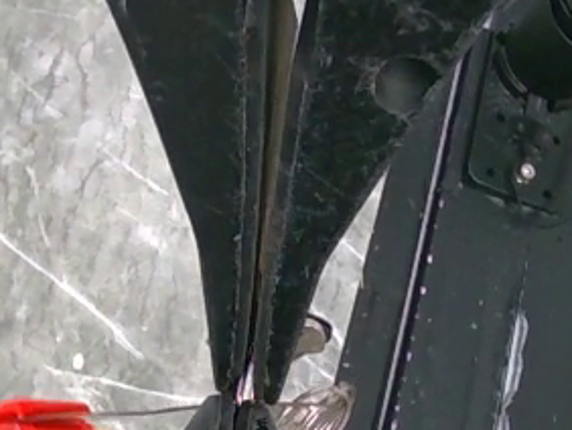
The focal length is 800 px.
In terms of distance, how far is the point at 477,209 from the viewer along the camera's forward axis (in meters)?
0.50

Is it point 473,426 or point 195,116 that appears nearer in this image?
point 195,116

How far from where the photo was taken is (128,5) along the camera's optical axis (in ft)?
0.30

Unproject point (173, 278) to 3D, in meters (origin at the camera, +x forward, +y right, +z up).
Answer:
(0.428, -0.061, -0.035)

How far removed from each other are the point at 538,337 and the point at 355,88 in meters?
0.41

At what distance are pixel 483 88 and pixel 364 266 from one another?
147 millimetres

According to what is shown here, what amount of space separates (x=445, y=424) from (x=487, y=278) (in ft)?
0.31

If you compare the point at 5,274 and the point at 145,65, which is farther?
the point at 5,274

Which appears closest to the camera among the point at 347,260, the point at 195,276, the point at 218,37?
the point at 218,37

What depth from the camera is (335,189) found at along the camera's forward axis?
109 millimetres

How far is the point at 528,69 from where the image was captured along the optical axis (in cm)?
51.5

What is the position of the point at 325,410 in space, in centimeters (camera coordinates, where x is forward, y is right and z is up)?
(41.9, 2.1, -10.5)

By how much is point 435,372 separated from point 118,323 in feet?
0.59

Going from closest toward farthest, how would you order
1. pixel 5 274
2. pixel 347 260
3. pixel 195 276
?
pixel 5 274, pixel 195 276, pixel 347 260

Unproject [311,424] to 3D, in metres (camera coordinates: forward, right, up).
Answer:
(0.408, 0.013, -0.110)

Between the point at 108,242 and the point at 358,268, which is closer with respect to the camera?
the point at 108,242

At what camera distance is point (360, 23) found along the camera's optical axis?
88 mm

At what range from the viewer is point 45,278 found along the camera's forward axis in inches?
16.14

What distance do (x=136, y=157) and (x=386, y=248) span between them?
0.15 m

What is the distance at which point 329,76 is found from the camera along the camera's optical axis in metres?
0.10

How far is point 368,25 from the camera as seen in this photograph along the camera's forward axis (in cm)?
8.8

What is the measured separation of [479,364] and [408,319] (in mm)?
49

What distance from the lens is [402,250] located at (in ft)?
1.56
